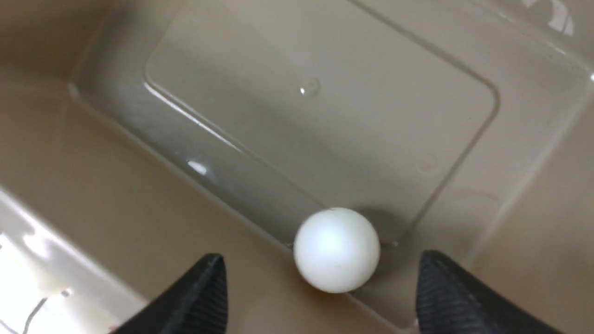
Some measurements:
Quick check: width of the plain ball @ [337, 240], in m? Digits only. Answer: 0.041
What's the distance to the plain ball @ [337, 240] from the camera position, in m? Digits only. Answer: 0.195
